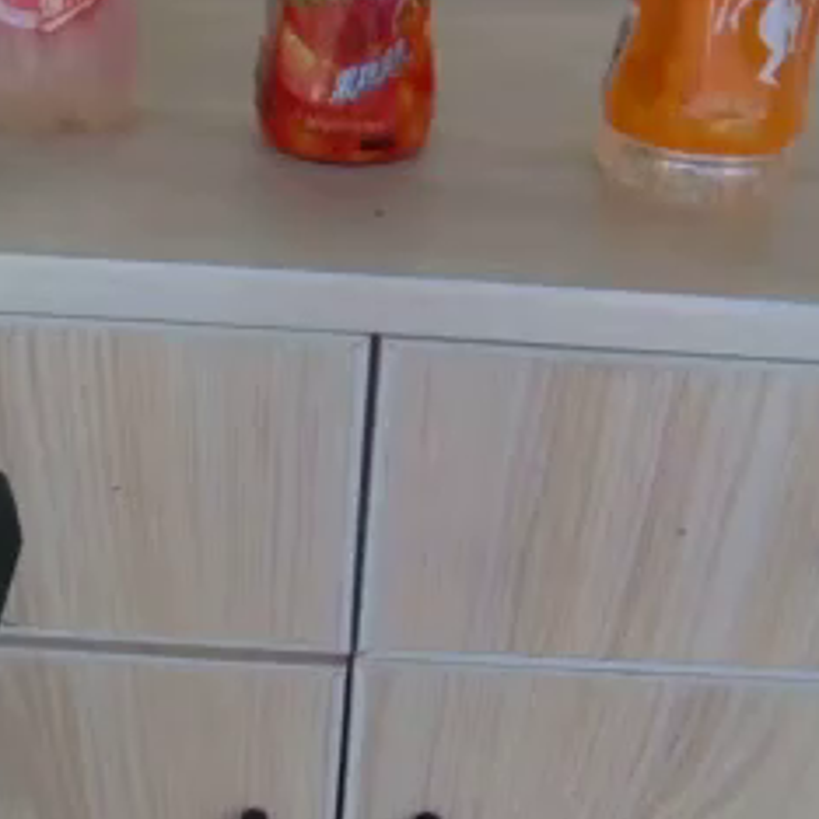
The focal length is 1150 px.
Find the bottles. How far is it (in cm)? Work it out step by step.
Location: (348, 29)
Endpoints: (264, 43), (432, 43)
Span in the image = 432 - 264 = 168 px
True span ≈ 5.1 cm
Distance from the camera = focal length · true span / span in the image = 1150 · 5.1 / 168 = 34.9 cm
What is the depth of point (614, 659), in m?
0.382
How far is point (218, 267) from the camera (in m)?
0.295
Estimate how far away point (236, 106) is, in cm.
39.1
